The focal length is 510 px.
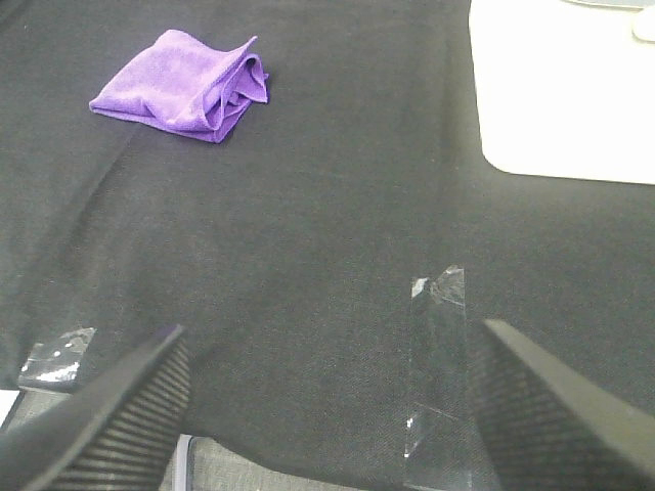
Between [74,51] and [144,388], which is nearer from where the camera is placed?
[144,388]

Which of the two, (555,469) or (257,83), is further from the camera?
(257,83)

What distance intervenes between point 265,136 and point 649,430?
0.51m

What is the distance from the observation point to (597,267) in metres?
0.45

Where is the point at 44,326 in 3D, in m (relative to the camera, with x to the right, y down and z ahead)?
(-0.231, 0.081, 0.421)

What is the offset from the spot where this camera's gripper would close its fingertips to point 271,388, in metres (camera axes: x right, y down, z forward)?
(-0.042, 0.089, 0.265)

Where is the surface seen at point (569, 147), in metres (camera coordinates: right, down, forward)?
(0.250, -0.083, 0.534)

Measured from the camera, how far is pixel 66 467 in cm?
6.7

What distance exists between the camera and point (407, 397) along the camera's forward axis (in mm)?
380

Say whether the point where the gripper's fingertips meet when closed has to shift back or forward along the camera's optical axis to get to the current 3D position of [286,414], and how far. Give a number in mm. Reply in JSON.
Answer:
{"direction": "forward", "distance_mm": 252}

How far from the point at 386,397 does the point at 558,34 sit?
529 millimetres

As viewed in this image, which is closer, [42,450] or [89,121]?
[42,450]

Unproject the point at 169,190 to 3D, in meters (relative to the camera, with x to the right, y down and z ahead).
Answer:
(-0.157, -0.037, 0.509)

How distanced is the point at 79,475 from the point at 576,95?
24.90 inches

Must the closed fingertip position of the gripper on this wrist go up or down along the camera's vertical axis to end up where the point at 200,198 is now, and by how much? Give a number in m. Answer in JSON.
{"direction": "up", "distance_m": 0.060}

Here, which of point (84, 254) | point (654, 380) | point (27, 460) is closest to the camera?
point (27, 460)

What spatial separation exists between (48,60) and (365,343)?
21.09 inches

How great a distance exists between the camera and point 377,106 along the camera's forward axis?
584 mm

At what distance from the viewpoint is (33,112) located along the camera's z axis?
58.3 cm

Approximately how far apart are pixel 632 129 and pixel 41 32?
0.73m

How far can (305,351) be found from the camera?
403mm

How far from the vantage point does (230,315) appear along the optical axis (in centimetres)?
42.3

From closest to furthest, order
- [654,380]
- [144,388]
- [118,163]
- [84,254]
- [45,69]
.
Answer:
[144,388] < [654,380] < [84,254] < [118,163] < [45,69]

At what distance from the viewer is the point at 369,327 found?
1.360ft

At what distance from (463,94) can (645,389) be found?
355mm

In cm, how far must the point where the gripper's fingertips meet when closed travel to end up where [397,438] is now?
27.3

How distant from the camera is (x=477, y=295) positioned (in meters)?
0.43
